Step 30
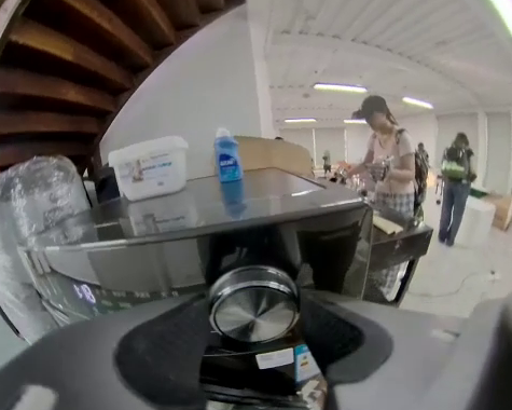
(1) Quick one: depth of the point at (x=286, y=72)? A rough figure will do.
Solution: ~269 cm.
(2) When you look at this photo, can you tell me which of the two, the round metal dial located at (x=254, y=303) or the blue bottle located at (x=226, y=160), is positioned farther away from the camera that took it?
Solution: The blue bottle.
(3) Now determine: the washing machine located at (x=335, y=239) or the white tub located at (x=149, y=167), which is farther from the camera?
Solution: The white tub.
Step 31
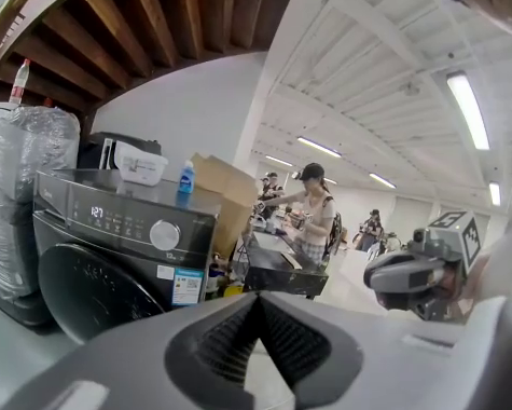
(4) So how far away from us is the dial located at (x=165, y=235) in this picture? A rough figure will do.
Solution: ~31 cm.
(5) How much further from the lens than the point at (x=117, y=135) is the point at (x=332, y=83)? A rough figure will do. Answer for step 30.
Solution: ~150 cm.
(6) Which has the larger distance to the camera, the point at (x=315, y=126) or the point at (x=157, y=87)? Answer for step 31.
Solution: The point at (x=315, y=126).
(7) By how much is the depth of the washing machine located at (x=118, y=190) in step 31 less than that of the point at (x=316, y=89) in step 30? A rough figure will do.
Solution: 294 cm.
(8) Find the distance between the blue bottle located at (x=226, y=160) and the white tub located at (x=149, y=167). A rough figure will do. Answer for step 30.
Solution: ~16 cm.
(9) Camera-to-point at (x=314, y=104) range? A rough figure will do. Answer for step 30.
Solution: ~362 cm.
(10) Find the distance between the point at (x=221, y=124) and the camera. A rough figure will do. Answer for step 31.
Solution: ~169 cm.
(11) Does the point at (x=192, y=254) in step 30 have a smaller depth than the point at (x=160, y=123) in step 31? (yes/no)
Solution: Yes.
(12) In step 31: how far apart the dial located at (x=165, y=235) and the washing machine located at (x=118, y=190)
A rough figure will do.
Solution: ~17 cm.
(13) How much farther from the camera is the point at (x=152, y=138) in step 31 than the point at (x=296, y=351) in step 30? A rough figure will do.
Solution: 137 cm.
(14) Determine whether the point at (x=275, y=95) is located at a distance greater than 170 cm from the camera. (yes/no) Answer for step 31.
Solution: Yes.
